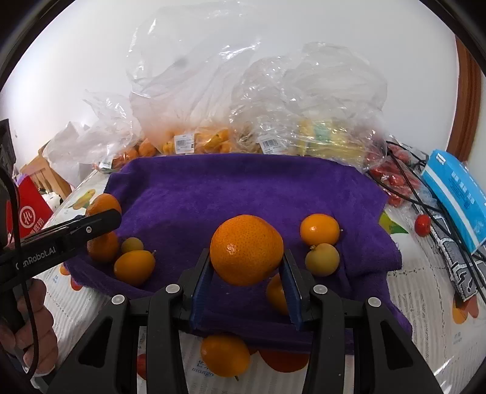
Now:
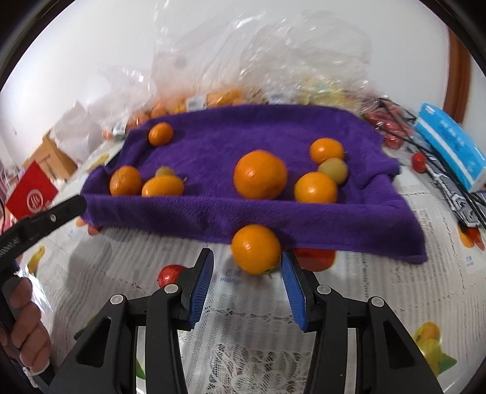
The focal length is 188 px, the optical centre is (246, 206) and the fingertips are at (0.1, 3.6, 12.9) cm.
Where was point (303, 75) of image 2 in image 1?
[302, 119]
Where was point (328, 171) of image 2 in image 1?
[317, 261]
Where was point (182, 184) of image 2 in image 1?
[154, 261]
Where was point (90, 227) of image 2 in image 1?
[72, 281]
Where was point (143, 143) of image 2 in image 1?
[125, 189]
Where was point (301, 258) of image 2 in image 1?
[272, 359]
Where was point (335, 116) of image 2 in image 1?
[334, 172]
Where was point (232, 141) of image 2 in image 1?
[216, 199]
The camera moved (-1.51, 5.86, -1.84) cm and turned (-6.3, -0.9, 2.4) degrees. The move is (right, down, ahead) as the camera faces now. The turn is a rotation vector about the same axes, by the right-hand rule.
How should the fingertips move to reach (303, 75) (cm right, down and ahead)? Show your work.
Same point in image 1: (302, 119)
Lens distortion: too large to triangulate
Depth ≈ 21.7 cm
Right of the camera ≈ 8.4 cm
Down from the camera ≈ -19.4 cm
Offset = (right, down, depth) − fingertips = (8.4, -19.4, 21.7) − (0.1, 3.6, 12.9) = (8.3, -23.0, 8.8) cm
Is that point where the fingertips would close? no
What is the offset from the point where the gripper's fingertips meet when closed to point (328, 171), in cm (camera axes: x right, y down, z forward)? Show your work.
Same point in image 1: (317, 261)
Lens distortion: too large to triangulate
Depth ≈ 15.3 cm
Right of the camera ≈ 7.2 cm
Down from the camera ≈ -3.1 cm
Offset = (right, down, depth) − fingertips = (7.2, -3.1, 15.3) − (0.1, 3.6, 12.9) = (7.1, -6.7, 2.4) cm
Is that point where the fingertips would close? no
